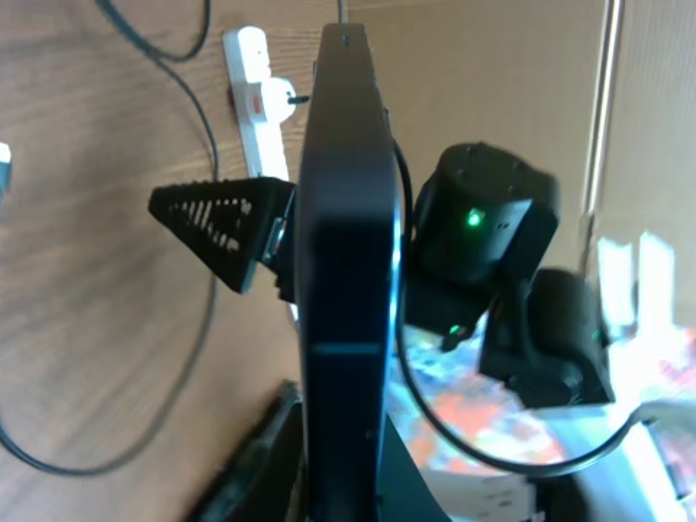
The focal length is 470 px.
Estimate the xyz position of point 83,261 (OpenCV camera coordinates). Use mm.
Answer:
(-217, 1, 386)

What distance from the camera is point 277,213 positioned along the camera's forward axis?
25.5cm

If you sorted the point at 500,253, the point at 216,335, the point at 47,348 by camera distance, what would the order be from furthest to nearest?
the point at 216,335 → the point at 47,348 → the point at 500,253

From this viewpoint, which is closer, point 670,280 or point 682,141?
point 682,141

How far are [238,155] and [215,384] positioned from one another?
277mm

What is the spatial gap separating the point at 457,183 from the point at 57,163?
0.998 feet

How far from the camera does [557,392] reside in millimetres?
280

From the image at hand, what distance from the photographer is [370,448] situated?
2.45 inches

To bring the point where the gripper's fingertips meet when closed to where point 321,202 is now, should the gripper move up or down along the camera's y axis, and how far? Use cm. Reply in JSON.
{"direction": "up", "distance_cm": 4.0}

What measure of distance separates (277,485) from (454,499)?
1.495 feet

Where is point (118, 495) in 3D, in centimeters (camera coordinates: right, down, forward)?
(-21.3, 21.7, 43.3)

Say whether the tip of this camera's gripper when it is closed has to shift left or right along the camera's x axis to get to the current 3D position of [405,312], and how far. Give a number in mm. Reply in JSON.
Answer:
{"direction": "right", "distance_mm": 36}

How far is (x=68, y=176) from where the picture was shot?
0.369m

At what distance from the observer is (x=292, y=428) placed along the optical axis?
0.082 m

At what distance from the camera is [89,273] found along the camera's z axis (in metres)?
0.391

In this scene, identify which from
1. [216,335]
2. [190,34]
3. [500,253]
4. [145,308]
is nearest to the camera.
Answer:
[500,253]

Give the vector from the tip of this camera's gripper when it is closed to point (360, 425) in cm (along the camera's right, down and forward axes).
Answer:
(0.2, -1.3, -3.5)

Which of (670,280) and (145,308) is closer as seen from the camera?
(145,308)

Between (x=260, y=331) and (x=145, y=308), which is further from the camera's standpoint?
(x=260, y=331)

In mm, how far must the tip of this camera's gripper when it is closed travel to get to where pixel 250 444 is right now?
586

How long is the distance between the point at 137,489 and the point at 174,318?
16.7cm

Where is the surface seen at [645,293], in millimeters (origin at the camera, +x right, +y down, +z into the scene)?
(569, 62, 891)

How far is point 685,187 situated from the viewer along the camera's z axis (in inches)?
31.33

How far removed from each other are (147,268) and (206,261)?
0.216 m

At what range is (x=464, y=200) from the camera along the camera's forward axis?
243mm

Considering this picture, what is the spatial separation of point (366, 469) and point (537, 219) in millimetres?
215

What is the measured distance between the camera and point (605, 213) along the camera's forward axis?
2.810ft
